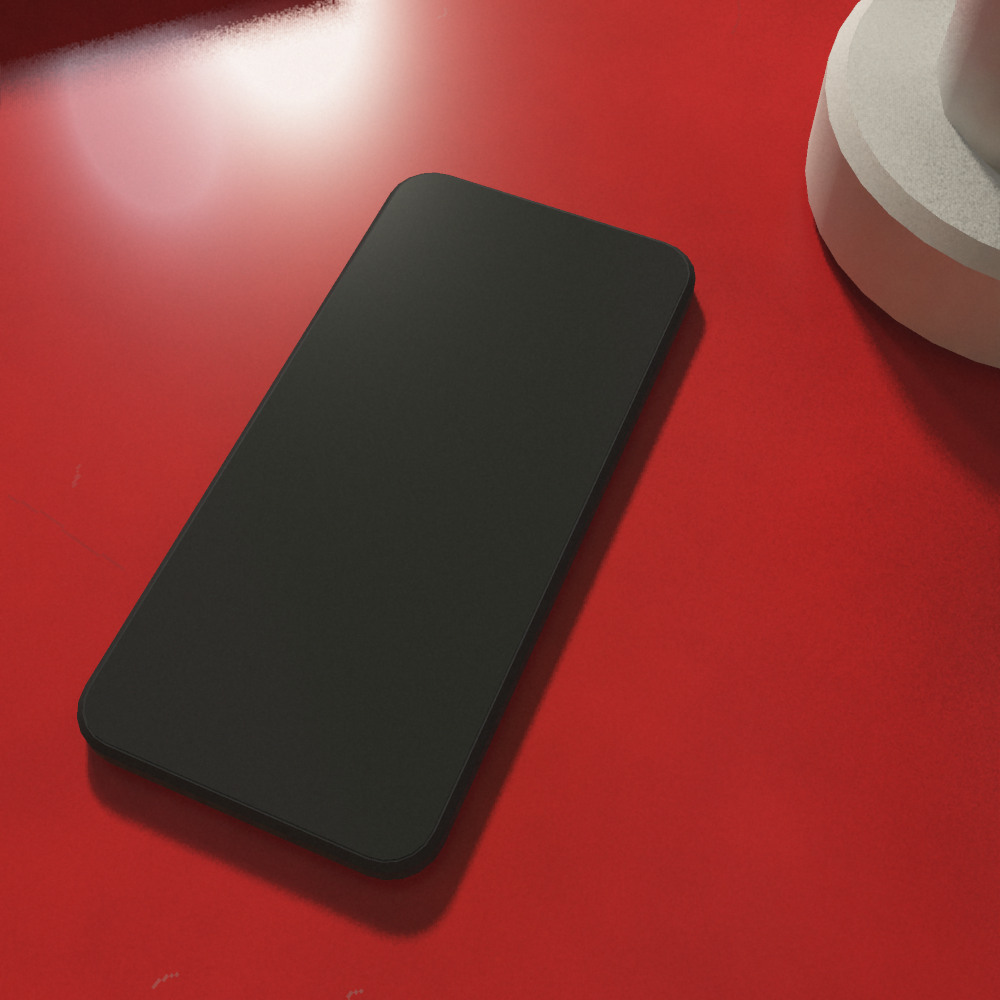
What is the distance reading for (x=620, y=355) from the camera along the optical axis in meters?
0.307

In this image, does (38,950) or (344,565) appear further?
(344,565)

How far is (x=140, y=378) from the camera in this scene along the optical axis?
317 mm

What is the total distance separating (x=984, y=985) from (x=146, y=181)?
0.263 meters

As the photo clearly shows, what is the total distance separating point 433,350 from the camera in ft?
1.014

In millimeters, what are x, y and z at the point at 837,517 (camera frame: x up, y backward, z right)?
(-4, -295, 72)

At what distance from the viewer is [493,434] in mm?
297

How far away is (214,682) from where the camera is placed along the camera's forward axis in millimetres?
270

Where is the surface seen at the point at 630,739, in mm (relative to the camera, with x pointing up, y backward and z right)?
(-47, -271, 26)

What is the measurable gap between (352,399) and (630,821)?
109 millimetres

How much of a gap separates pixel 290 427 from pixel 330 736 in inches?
2.83

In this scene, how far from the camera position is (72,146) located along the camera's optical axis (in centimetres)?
35.4

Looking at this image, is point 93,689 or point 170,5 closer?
point 93,689

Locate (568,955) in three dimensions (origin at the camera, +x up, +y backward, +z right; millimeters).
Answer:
(-83, -251, 12)

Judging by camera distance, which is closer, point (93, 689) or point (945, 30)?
point (93, 689)

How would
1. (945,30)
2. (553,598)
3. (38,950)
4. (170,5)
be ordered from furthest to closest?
(170,5), (945,30), (553,598), (38,950)

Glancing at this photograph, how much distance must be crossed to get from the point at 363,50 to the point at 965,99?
159 mm

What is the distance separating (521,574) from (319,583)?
0.135ft

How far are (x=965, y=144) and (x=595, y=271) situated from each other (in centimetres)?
8.5

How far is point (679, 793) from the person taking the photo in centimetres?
26.5

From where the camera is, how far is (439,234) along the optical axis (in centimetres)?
32.6

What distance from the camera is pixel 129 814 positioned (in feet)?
0.871

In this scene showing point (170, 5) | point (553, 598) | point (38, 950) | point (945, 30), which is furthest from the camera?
point (170, 5)
